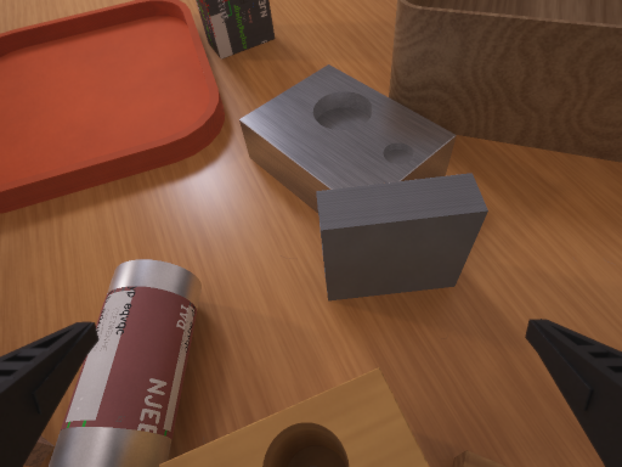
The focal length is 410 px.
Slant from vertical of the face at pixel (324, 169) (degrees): 90
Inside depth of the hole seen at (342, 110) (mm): 13
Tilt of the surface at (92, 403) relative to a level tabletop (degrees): 6
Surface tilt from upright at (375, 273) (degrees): 0
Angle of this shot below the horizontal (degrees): 55
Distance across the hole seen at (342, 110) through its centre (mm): 40
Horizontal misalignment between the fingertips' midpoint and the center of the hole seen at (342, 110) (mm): 192
